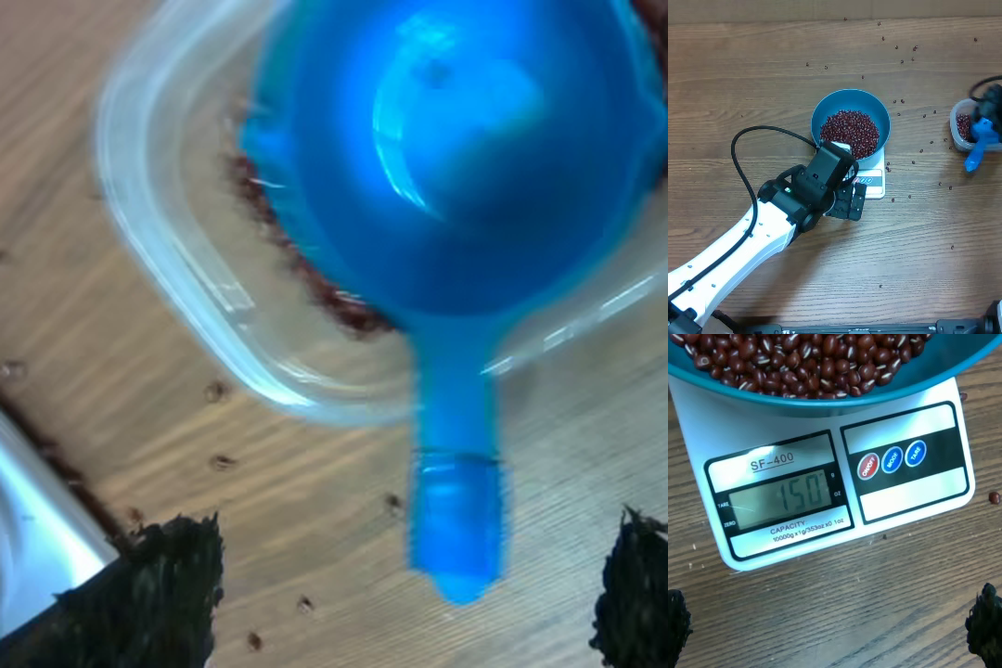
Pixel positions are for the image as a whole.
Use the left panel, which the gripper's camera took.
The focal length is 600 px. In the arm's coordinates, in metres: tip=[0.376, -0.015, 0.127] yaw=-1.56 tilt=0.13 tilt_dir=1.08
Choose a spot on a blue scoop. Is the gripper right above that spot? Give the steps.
Blue scoop: pixel (453, 167)
Going straight down, the gripper lands at: (448, 385)
Gap right in the picture ≈ -0.003 m
Gap up in the picture ≈ 0.048 m
Picture right, in the arm's axes = (cos(yaw), sin(yaw)) = (cos(-1.56), sin(-1.56)) = (0.011, -1.000)
Picture up, in the arm's axes = (-sin(yaw), cos(yaw)) = (1.000, 0.011)
Move = gap right × picture right + gap up × picture up = -0.003 × (0.011, -1.000) + 0.048 × (1.000, 0.011) = (0.048, 0.004) m
New position = tip + move = (0.376, -0.015) + (0.048, 0.004) = (0.424, -0.011) m
Length of the move = √(0.048² + 0.004²) = 0.048 m
Lined up (within 0.02 m)? 0.048 ≥ 0.02, so no
